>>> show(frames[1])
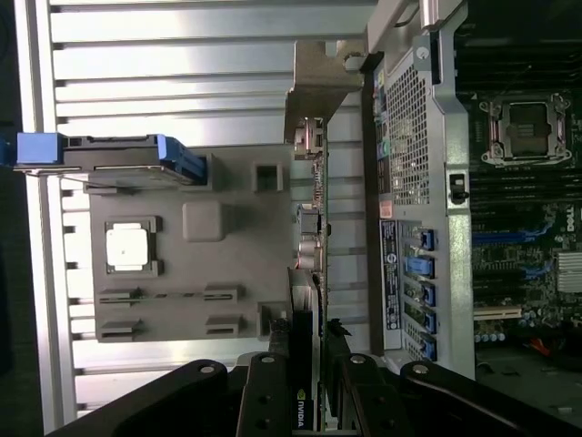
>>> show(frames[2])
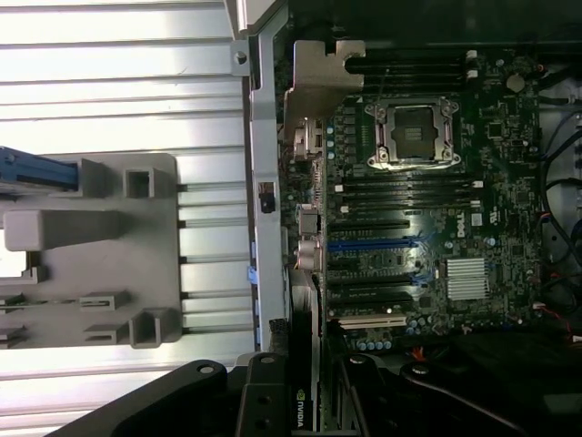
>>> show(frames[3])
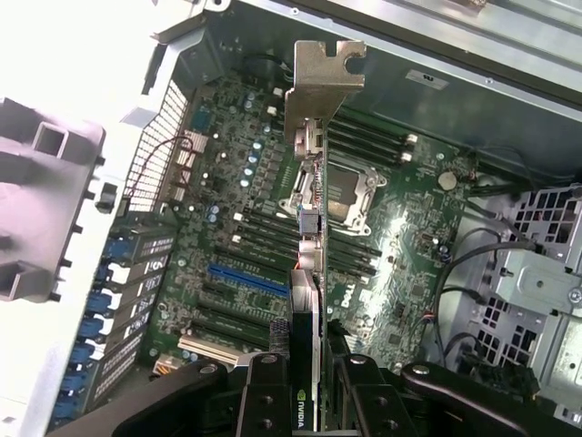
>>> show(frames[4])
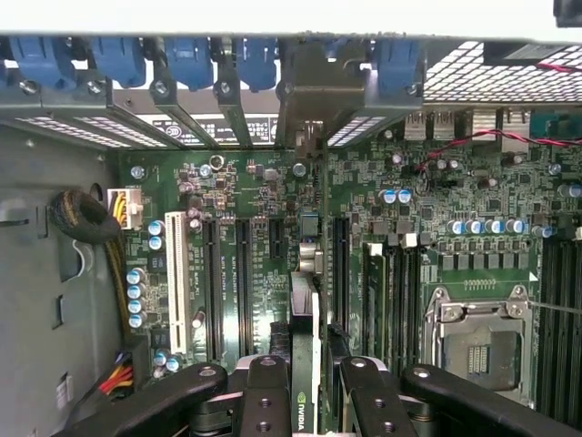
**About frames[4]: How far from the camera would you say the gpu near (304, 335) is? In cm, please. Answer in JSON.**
{"result_cm": 12.7}

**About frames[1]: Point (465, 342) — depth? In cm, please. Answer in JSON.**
{"result_cm": 23.9}

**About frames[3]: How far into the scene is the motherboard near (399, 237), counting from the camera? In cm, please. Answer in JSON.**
{"result_cm": 38.5}

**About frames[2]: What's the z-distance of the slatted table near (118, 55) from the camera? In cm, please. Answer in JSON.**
{"result_cm": 38.9}

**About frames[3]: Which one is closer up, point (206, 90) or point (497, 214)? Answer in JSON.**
{"result": "point (206, 90)"}

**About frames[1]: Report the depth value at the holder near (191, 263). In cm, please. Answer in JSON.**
{"result_cm": 39.3}

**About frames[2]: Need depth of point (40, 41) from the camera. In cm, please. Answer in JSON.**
{"result_cm": 38.7}

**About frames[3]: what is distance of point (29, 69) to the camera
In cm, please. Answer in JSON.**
{"result_cm": 39.0}

